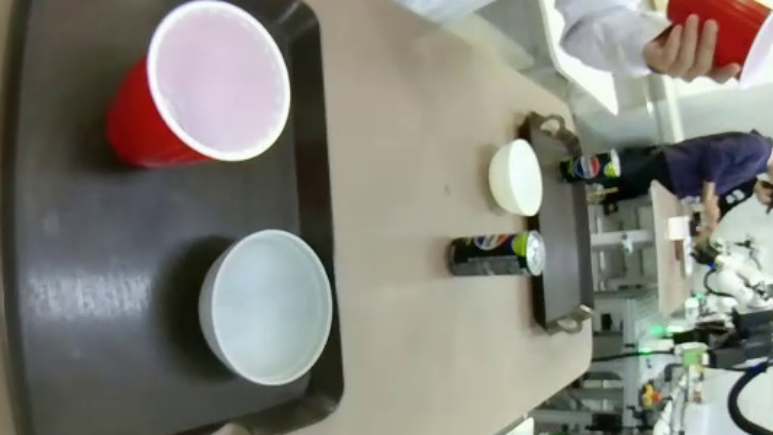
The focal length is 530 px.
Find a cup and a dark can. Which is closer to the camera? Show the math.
Cup: at (208, 92), depth ~ 35.0 cm
Dark can: at (518, 253), depth ~ 60.0 cm
Comparison: 35.0 < 60.0
Closer: cup
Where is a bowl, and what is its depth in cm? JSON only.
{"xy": [266, 295], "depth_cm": 42.6}
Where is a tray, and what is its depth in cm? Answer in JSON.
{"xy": [112, 244], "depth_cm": 34.9}
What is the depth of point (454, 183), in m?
0.731
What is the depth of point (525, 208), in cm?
77.9
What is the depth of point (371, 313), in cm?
57.1
